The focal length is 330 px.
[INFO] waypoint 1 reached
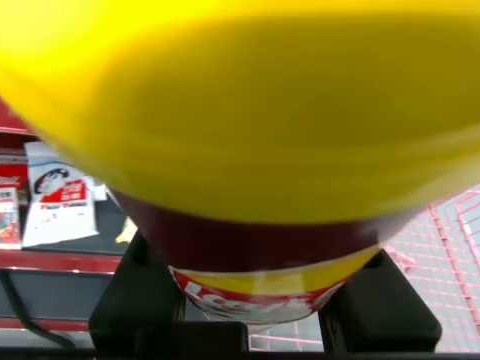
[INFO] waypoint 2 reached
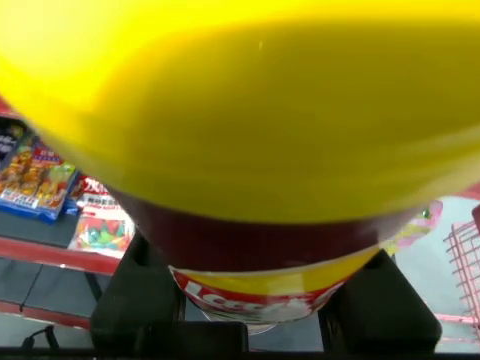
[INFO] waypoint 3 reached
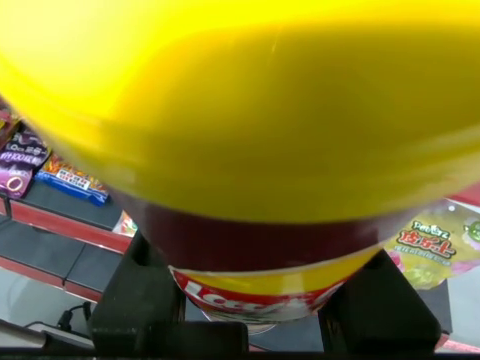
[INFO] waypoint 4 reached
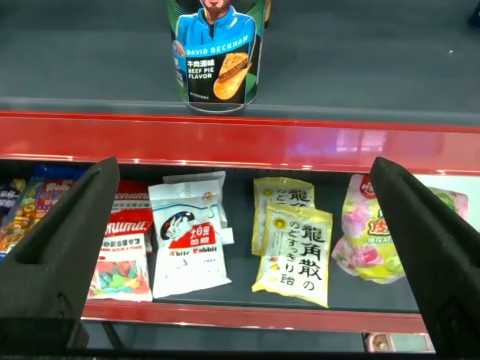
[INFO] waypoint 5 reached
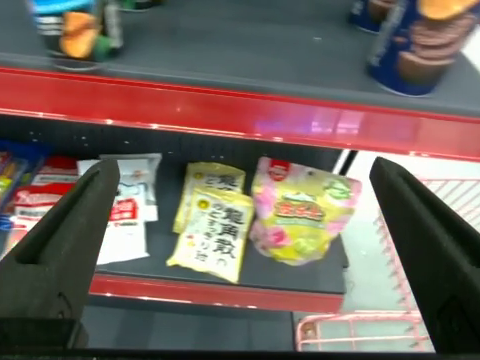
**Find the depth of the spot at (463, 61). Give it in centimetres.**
Around 37.1 centimetres

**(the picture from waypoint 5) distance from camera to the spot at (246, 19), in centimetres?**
Around 39.1 centimetres

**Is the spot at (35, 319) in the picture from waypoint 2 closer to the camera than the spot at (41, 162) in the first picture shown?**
No

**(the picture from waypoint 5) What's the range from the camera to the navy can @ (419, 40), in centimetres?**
Around 27.7 centimetres

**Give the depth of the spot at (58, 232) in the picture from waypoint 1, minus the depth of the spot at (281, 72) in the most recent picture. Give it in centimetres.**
30.9 centimetres

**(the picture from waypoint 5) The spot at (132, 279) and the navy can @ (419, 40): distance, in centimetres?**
Around 54.7 centimetres

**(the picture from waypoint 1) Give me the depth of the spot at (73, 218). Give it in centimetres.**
Around 63.2 centimetres

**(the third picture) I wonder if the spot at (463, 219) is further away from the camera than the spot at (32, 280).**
No

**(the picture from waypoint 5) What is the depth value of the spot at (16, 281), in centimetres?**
Around 6.8 centimetres

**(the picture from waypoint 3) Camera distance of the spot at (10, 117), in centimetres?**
Around 71.2 centimetres

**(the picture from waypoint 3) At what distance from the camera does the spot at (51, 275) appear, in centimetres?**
Around 94.2 centimetres

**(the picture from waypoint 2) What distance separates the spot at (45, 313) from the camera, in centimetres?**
Around 88.7 centimetres

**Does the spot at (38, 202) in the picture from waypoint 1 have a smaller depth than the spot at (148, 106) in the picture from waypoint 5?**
No

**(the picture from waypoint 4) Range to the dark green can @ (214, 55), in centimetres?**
Around 22.0 centimetres

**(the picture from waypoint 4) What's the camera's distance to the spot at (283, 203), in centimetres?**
Around 69.2 centimetres

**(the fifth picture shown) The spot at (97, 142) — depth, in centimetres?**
Around 72.8 centimetres

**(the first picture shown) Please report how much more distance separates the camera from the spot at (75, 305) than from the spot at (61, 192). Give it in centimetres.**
Around 28.6 centimetres

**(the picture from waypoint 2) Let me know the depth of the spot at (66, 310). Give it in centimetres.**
Around 88.9 centimetres

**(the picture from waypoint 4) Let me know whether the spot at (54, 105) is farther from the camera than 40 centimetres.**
No

